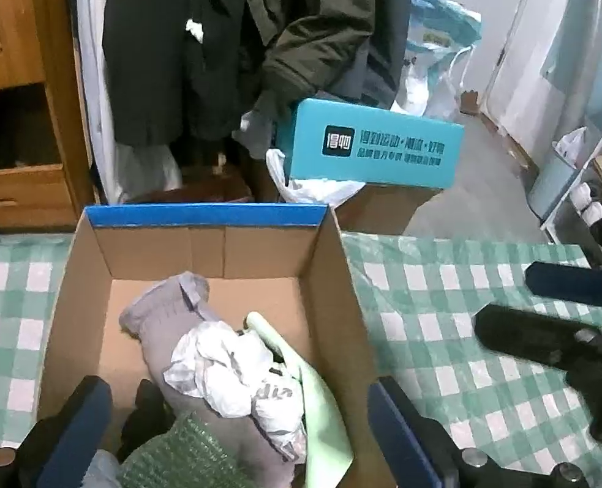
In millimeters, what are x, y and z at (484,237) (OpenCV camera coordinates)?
(644, -34, 1200)

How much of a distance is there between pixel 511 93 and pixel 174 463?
6.889 ft

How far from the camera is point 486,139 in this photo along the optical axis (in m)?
1.72

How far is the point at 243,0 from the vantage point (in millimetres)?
495

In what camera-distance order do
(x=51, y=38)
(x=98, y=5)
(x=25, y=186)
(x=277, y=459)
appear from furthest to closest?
(x=25, y=186) > (x=51, y=38) > (x=98, y=5) > (x=277, y=459)

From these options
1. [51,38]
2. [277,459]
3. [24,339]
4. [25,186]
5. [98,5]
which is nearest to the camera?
[277,459]

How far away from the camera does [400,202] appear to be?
76.1 cm

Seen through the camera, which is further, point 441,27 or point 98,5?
point 441,27

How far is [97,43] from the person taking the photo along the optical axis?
490 mm

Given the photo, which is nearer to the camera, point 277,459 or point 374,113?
point 277,459

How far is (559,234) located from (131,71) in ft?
5.21

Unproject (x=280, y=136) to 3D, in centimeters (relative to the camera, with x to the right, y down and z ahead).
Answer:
(-3.1, -18.9, 64.3)

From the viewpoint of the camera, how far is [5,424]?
248 mm

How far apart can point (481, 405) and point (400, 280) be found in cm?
18.6

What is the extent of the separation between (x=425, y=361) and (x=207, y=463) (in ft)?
0.88

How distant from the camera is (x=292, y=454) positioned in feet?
0.83

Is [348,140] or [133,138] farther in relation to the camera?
[348,140]

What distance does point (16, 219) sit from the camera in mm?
730

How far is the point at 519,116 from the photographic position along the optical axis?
1.65m

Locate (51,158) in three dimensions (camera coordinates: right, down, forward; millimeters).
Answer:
(-607, -230, 769)

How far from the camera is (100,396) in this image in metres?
0.09

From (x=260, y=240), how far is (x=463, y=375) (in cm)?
28.8

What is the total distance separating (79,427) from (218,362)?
20.0cm
